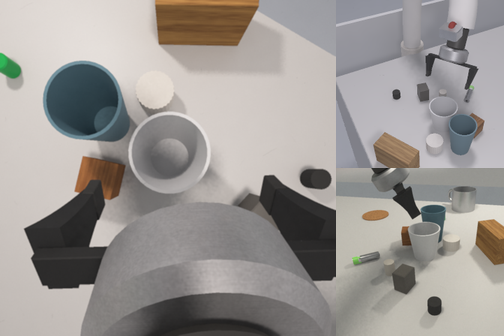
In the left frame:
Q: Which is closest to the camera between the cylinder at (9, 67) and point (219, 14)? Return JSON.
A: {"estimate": "point (219, 14)"}
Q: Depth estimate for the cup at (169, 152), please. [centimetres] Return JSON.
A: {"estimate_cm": 27}
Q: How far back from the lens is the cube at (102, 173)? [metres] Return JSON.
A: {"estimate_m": 0.24}
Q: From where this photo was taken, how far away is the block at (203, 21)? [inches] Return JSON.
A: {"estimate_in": 9}
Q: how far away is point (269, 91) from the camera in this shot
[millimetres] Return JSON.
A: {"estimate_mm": 278}
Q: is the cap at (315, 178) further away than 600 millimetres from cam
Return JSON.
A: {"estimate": false}
